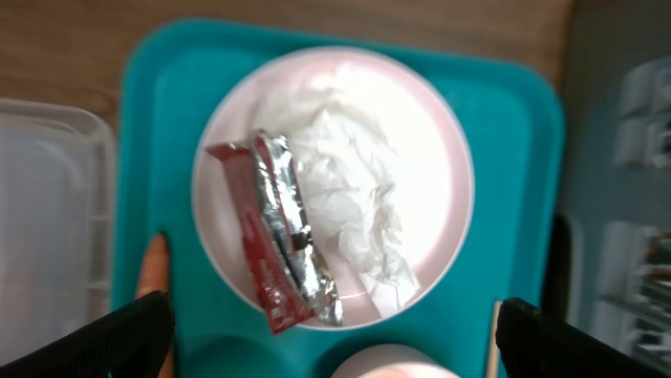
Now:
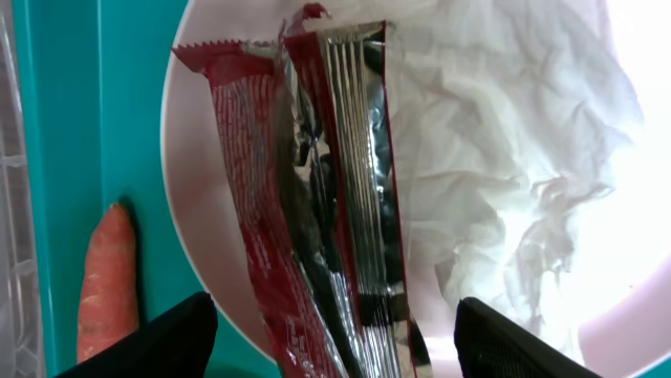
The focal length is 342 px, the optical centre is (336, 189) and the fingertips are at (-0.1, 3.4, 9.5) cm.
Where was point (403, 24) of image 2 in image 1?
[295, 132]
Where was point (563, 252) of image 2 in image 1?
[386, 218]
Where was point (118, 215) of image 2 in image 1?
[160, 241]
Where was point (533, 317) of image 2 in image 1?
[383, 257]
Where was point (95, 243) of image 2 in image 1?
[147, 254]
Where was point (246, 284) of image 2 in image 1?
[241, 258]
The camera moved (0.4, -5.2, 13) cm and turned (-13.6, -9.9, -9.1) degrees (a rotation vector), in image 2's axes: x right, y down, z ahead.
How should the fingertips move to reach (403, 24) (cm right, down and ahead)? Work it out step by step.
Match in image 1: (295, 132)
Lens distortion: small
With the camera's turn undone = (295, 132) rotated by (13.6, 9.9, 9.1) degrees = (371, 42)
Parallax in x = 371 - 403 = -32 px
Pixels from centre = 371 - 336 = 35 px
Depth = (focal length * move right - pixels from centre * move ahead) / parallax = (342 * 0.4 - 35 * 13) / (-32) = (136.8 - 455) / (-32) = -318.2 / (-32) = 9.9 cm
Right of the camera = (x - centre x) * depth / focal length = (403 - 336) * 9.9 / 342 = 1.9 cm
Down from the camera = (y - centre y) * depth / focal length = (24 - 189) * 9.9 / 342 = -4.8 cm
From the fingertips = (right, down, depth) - fingertips = (1.9, -4.8, 9.9) - (-0.1, 3.4, 9.5) = (2.0, -8.2, 0.4) cm
If I closed now, would that point be between the fingertips? no
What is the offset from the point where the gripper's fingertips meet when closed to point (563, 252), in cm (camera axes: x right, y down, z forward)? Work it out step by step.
Match in image 1: (386, 218)
Lens distortion: small
With the camera's turn undone = (386, 218) rotated by (13.6, 9.9, 9.1) degrees = (450, 149)
Parallax in x = 450 - 563 = -113 px
Pixels from centre = 450 - 336 = 114 px
Depth = (focal length * move right - pixels from centre * move ahead) / parallax = (342 * 0.4 - 114 * 13) / (-113) = (136.8 - 1482) / (-113) = -1345.2 / (-113) = 11.9 cm
Right of the camera = (x - centre x) * depth / focal length = (563 - 336) * 11.9 / 342 = 7.9 cm
Down from the camera = (y - centre y) * depth / focal length = (252 - 189) * 11.9 / 342 = 2.2 cm
From the fingertips = (right, down, depth) - fingertips = (7.9, 2.2, 11.9) - (-0.1, 3.4, 9.5) = (8.0, -1.2, 2.4) cm
If I closed now, would that point be between the fingertips? no
